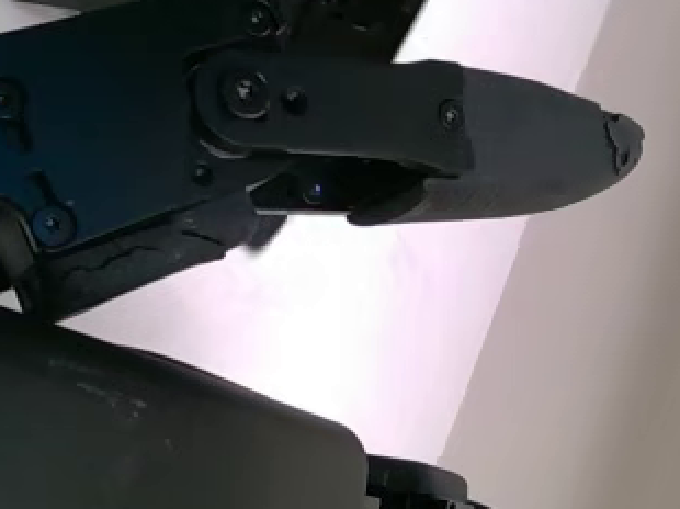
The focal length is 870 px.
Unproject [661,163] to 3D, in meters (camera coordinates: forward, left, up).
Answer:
(0.770, -0.284, 0.081)

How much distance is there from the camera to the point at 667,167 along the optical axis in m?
0.769

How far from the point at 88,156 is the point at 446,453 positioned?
66.6 centimetres

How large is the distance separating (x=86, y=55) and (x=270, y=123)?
2.0 centimetres

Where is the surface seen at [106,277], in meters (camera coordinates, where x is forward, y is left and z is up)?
(0.085, 0.023, -0.002)

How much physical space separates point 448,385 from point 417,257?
0.163m

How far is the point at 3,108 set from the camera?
2.96 inches

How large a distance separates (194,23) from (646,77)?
78.3 cm

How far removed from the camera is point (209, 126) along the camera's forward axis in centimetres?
8.5

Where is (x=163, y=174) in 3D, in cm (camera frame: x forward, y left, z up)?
(8.4, 1.7, 0.8)

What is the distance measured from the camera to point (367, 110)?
0.315 ft

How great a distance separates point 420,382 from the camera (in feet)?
2.036

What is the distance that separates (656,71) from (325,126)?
0.780 meters

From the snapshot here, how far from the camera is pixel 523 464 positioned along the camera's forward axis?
2.317 ft

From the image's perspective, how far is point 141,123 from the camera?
0.083 metres

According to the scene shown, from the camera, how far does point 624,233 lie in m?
0.753

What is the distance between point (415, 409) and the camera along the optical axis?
630mm
